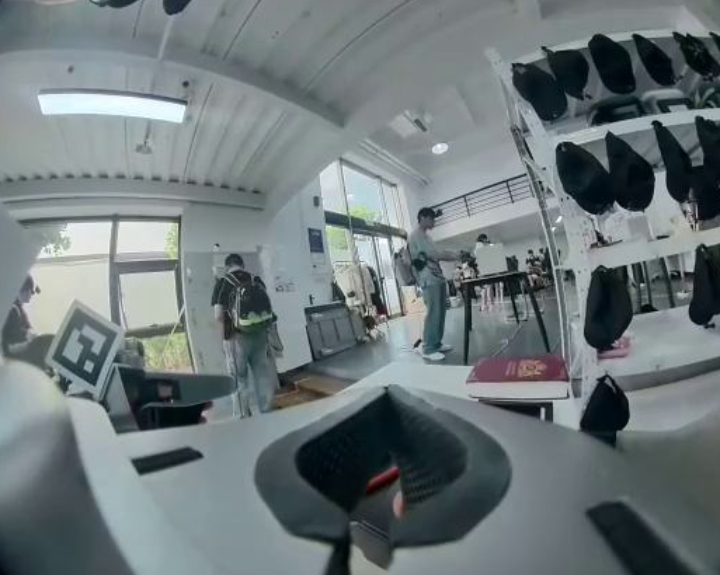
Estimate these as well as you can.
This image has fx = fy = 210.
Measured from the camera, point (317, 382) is 7 feet away.
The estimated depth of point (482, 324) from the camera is 9 feet.
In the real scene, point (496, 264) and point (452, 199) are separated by 16 feet, point to point.
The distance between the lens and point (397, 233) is 19 feet.
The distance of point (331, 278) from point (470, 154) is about 17 feet.
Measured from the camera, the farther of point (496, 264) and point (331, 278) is point (331, 278).
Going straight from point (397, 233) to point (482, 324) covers 12 feet.
